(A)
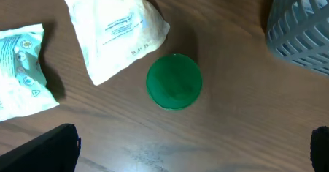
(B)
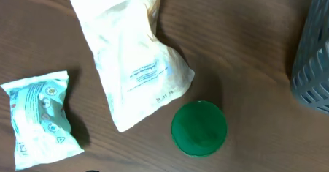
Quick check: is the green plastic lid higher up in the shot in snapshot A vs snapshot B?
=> yes
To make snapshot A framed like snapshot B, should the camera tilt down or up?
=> up
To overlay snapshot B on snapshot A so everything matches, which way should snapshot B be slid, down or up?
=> up
